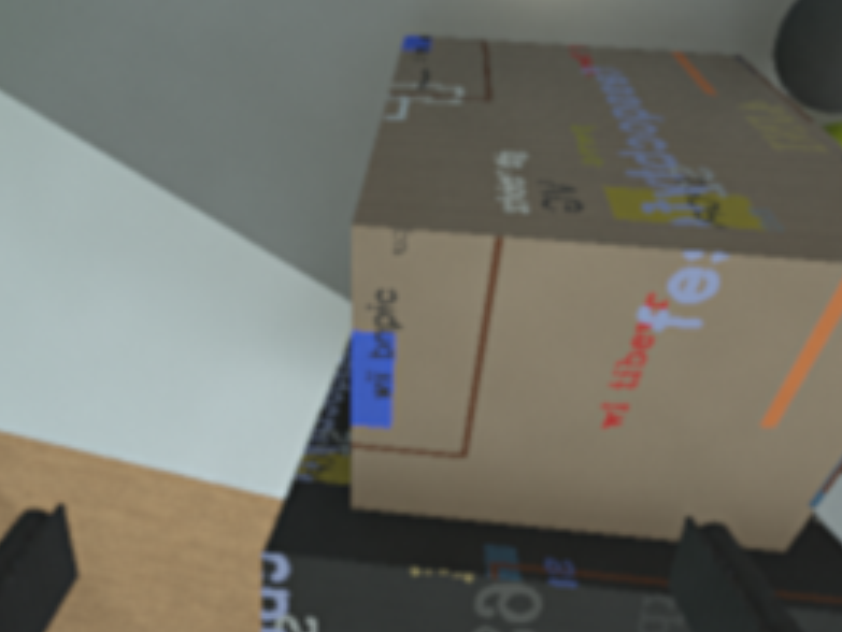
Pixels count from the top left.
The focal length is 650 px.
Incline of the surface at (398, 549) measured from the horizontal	72°
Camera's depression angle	53°
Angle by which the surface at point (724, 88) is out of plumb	0°
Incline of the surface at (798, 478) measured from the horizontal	0°
